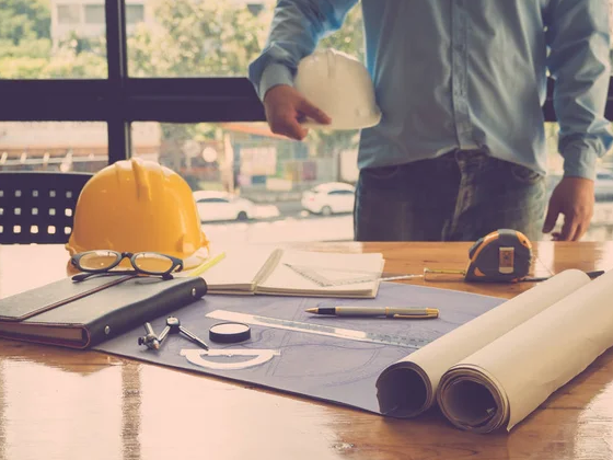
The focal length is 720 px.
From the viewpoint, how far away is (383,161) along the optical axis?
5.58ft

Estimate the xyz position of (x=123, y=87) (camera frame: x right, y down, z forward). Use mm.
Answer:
(-639, -498, 2523)

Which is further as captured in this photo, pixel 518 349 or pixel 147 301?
pixel 147 301

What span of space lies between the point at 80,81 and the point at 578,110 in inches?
65.2

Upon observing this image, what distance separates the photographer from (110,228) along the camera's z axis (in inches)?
48.1

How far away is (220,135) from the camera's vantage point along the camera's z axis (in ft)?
8.44

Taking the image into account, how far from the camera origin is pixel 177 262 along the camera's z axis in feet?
3.48

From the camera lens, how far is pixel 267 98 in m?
1.56

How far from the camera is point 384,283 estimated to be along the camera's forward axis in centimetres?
112

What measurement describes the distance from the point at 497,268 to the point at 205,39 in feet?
5.69

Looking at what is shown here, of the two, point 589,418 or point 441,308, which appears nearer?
point 589,418

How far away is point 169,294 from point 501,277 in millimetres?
505

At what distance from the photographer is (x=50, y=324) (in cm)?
82

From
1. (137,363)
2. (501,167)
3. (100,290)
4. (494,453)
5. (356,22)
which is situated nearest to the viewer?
(494,453)

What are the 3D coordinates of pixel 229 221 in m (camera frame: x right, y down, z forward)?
(-0.28, -0.03, 2.64)

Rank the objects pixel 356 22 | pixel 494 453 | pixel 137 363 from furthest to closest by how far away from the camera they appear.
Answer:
pixel 356 22, pixel 137 363, pixel 494 453

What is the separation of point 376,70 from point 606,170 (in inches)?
47.6

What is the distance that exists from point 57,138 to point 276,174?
0.81 m

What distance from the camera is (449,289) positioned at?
107cm

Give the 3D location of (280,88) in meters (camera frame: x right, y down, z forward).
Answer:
(-0.05, -0.30, 1.54)

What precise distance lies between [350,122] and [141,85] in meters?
1.16

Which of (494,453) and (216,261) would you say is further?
(216,261)

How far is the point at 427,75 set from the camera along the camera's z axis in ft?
5.58
